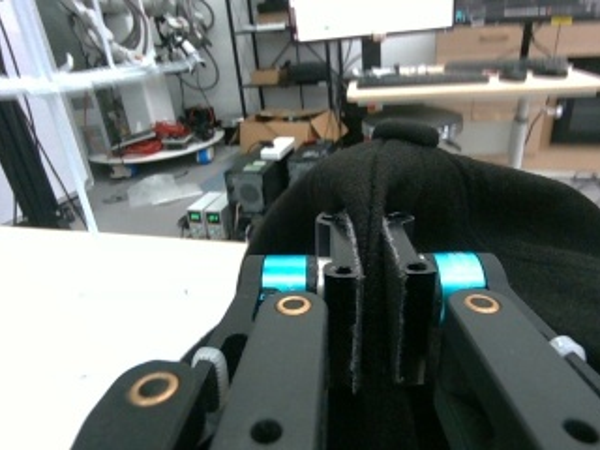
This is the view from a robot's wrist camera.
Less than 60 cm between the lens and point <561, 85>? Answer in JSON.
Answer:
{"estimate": false}
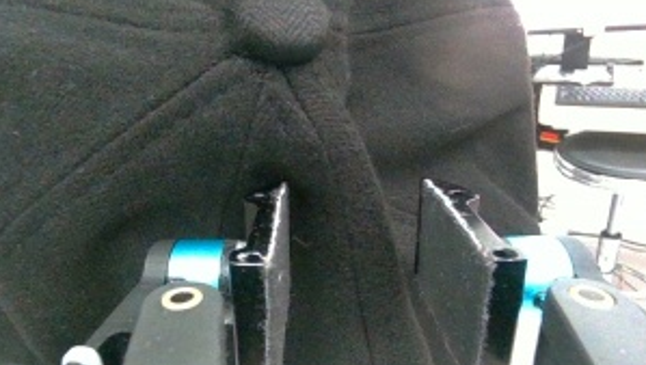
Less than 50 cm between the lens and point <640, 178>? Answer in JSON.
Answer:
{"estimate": false}
